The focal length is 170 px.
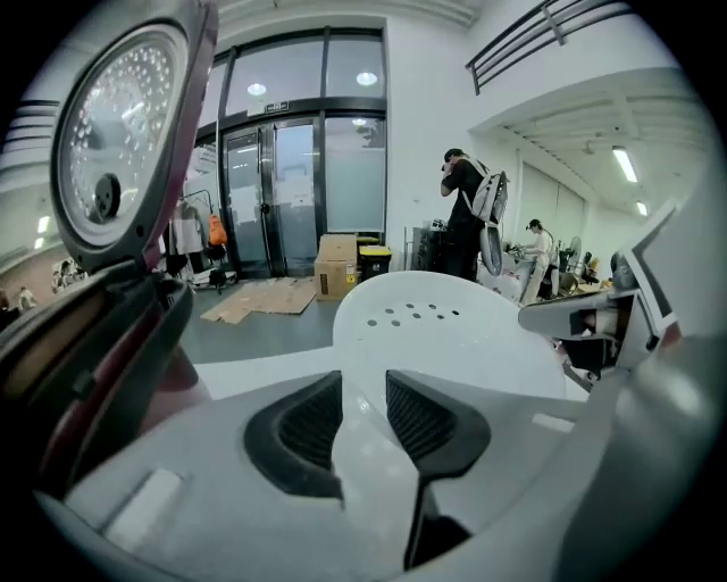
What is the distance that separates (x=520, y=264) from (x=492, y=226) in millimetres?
1531

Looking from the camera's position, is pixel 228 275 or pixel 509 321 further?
pixel 228 275

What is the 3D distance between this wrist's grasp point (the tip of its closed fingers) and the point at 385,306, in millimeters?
71

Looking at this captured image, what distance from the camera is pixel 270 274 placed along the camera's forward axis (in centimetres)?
262.4

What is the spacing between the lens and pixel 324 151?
78.70 inches

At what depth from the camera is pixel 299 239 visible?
2488 mm

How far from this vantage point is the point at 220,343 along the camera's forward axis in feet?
4.080

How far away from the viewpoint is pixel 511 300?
1.754 metres

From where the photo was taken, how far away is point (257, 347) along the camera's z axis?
4.155ft

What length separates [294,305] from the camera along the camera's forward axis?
187.2 cm

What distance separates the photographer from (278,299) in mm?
1985

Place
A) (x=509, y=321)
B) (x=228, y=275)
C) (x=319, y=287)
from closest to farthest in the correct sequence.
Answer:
(x=509, y=321), (x=319, y=287), (x=228, y=275)

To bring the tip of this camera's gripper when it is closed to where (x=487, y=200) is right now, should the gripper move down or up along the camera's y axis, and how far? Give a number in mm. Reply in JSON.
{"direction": "up", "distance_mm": 701}

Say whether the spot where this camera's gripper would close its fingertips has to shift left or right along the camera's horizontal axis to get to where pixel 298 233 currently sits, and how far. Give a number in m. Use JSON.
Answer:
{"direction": "left", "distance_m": 0.981}

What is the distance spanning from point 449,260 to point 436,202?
122.6 centimetres

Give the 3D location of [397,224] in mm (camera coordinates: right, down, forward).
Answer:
(483, -901, 2276)

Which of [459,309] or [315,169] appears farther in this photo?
[315,169]

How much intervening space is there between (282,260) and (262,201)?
95.7cm

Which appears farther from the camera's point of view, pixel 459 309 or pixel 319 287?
pixel 319 287

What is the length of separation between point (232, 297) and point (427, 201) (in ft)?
9.771

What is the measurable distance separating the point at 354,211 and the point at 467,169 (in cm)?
169.1

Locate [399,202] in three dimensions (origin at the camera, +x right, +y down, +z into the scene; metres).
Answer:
(0.502, -1.170, 2.153)

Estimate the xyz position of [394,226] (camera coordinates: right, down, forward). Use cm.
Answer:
(45.3, -87.1, 228.8)

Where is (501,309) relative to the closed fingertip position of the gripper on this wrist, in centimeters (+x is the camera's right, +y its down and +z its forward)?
(13.6, -3.2, 3.8)

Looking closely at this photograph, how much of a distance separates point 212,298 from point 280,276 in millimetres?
1071

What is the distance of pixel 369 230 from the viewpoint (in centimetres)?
256.0

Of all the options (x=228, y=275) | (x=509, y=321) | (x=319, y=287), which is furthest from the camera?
(x=228, y=275)
